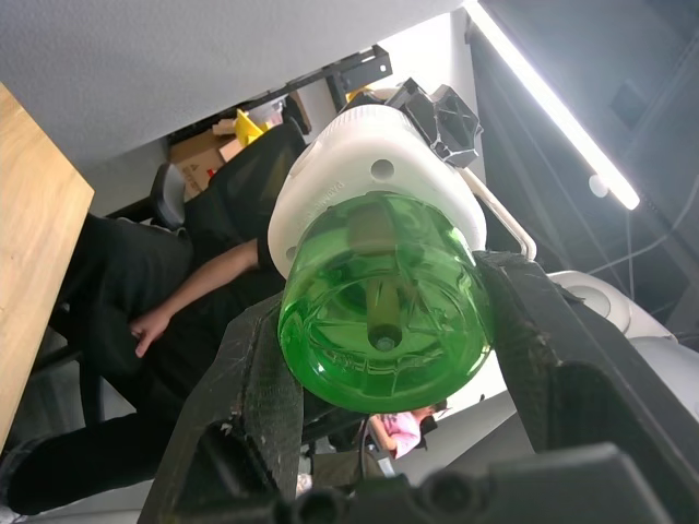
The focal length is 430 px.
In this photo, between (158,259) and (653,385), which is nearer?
(653,385)

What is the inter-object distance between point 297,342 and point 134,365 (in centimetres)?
92.9

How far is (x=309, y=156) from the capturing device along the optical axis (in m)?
0.114

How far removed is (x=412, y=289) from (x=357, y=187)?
0.122ft

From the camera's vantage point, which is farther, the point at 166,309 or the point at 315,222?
the point at 166,309

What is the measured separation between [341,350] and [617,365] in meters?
0.048

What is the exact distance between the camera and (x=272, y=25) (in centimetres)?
70.1

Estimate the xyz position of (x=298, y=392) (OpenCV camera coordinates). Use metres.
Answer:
(-0.011, 0.029, 0.094)

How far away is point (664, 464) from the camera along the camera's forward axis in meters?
0.055

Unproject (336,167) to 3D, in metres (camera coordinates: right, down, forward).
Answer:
(-0.003, -0.023, 0.107)

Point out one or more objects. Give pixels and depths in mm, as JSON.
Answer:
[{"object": "green liquid bottle", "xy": [382, 317], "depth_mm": 83}]

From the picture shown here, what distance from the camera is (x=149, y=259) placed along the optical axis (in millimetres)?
892

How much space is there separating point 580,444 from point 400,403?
0.034m

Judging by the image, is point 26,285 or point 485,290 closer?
point 485,290

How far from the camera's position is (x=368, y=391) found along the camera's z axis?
88mm

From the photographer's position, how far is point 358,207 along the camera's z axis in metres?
0.098

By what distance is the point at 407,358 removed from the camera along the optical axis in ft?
0.287

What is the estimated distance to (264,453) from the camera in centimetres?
6.8
